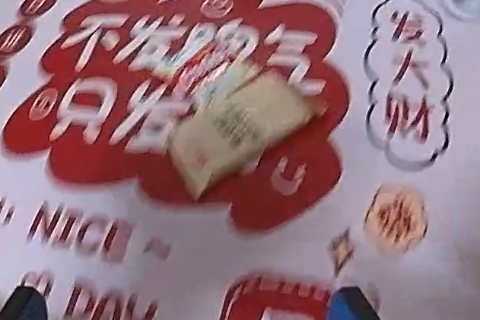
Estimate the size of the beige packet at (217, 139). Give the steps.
Physical size ≈ 12.3 cm
Opposite edges: (176, 168), (294, 88)
Size in the image = √((294 - 176)² + (168 - 88)²) = 143 px
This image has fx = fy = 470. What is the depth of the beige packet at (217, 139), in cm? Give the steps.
Distance from the camera = focal length · physical size / size in the image = 470 · 12.3 / 143 = 40.4 cm
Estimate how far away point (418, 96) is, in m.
0.382
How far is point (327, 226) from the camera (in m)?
0.338
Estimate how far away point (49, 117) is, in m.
0.445
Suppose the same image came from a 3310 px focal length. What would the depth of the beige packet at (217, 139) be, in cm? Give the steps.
Distance from the camera = focal length · physical size / size in the image = 3310 · 12.3 / 143 = 284.7 cm
